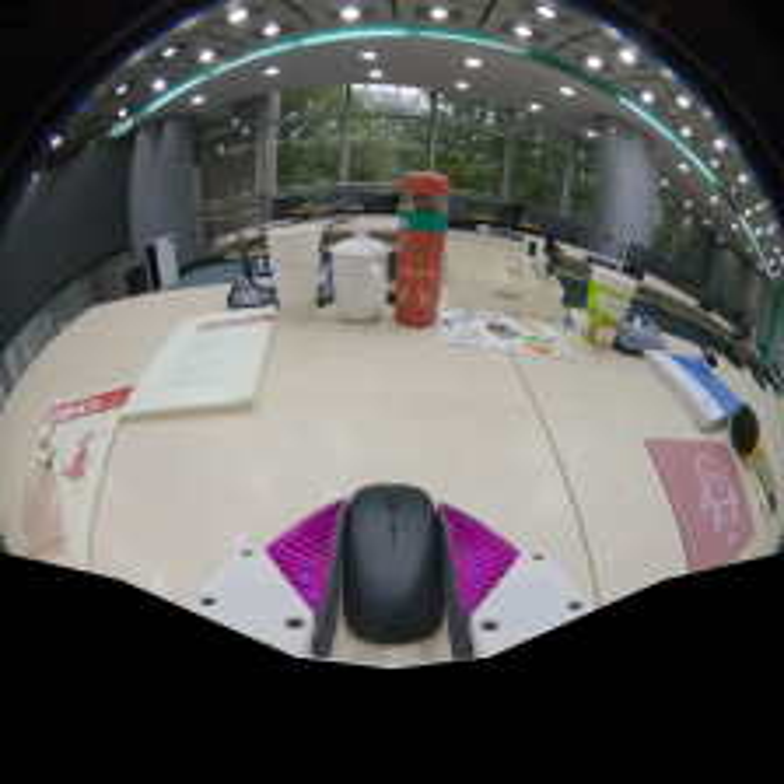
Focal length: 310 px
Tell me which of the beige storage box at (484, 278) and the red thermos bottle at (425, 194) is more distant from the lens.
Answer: The beige storage box
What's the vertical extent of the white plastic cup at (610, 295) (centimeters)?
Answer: 12.7 cm
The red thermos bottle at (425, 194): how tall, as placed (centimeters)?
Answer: 21.3 cm
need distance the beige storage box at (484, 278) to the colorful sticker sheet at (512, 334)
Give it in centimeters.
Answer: 13.4 cm
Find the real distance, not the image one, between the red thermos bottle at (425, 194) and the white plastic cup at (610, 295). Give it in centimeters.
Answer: 31.0 cm
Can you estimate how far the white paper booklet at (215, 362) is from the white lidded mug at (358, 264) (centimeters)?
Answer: 22.2 cm
